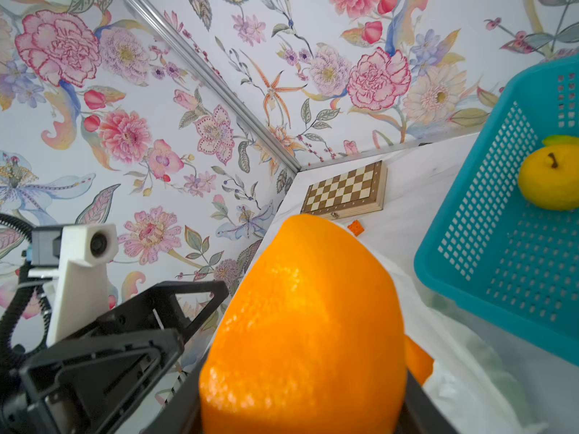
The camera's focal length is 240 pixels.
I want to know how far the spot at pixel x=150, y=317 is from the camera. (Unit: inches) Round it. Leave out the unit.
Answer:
10
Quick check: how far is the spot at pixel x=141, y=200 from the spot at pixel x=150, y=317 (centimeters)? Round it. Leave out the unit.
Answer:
52
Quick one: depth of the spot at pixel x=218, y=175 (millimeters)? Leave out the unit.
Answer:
805
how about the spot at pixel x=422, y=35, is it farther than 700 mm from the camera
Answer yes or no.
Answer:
No
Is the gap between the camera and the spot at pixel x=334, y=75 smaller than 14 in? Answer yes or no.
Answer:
No
